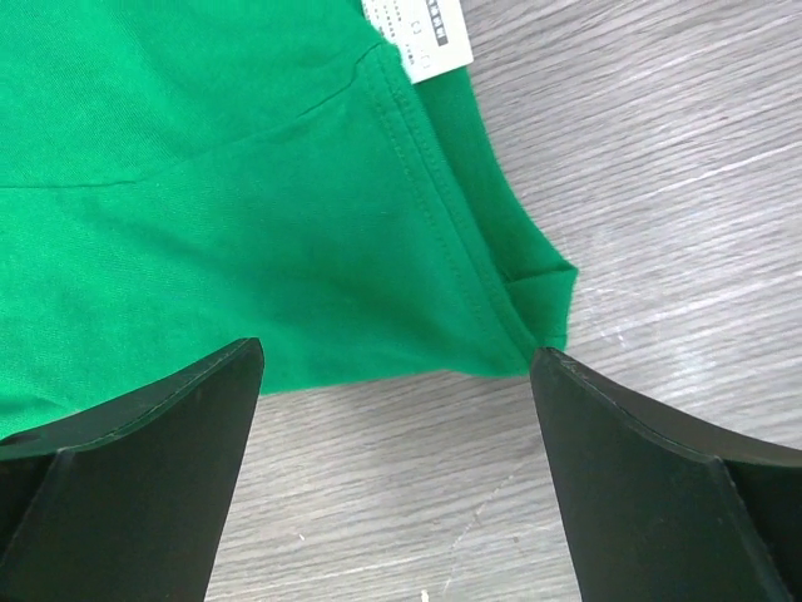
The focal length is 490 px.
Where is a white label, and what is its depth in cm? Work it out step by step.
Location: (421, 31)
Edges: (390, 41), (464, 22)
Apparent size = √((464 − 390)² + (41 − 22)²) = 76 px
Actual size ≈ 2.4 cm
Depth = focal length × actual size ÷ apparent size = 490 × 2.4 ÷ 76 = 15.5 cm
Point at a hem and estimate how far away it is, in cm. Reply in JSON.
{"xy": [435, 203], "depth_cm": 16.0}
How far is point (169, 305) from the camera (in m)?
0.18
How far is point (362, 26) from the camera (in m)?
0.15
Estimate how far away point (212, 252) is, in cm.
17.3
